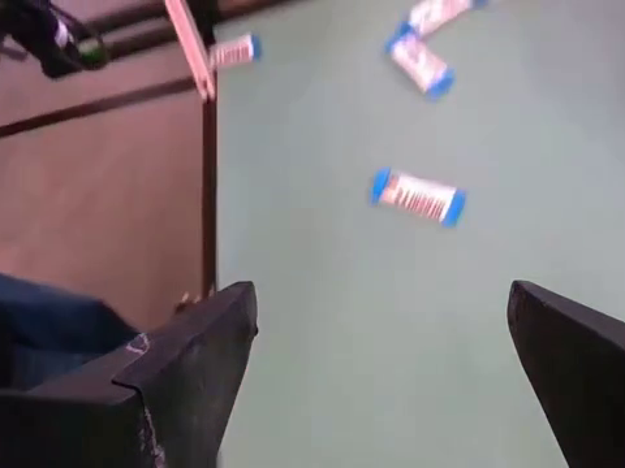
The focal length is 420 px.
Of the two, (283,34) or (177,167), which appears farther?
(177,167)

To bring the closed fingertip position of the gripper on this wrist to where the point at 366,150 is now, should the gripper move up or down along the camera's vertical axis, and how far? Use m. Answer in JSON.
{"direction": "up", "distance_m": 0.114}

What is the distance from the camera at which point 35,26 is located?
624mm

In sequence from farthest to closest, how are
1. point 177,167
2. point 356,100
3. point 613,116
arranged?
point 177,167
point 356,100
point 613,116

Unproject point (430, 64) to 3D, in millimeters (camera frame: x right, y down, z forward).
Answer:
(137, -197, 479)

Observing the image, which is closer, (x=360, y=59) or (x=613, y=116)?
(x=613, y=116)

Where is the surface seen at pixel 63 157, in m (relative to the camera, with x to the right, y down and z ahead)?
(-1.049, -0.323, 1.887)

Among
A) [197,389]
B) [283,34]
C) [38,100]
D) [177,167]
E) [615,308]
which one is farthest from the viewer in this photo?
[38,100]

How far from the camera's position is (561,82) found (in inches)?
16.79

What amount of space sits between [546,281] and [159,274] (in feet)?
4.574

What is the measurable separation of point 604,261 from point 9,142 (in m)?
2.372

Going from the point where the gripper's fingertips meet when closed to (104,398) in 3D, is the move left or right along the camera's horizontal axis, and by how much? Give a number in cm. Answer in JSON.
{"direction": "left", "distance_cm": 4.7}

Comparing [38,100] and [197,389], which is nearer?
[197,389]

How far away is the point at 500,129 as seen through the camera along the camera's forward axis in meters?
0.435

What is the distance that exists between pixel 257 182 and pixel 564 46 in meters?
0.377

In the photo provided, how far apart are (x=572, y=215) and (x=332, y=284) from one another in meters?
0.248

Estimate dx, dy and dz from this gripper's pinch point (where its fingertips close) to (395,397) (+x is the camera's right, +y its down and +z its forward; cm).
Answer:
(5.9, 13.7, 29.1)

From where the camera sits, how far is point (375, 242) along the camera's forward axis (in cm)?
44.6

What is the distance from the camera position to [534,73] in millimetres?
439

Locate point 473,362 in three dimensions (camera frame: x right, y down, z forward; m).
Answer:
(0.150, 0.120, 0.384)

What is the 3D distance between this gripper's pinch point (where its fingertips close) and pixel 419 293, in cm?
32.4

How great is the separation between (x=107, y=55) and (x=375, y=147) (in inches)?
17.92

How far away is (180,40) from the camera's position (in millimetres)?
564

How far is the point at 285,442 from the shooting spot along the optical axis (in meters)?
0.422

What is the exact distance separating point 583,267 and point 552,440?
0.514ft

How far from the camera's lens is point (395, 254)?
436 millimetres

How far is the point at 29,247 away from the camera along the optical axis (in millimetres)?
1797
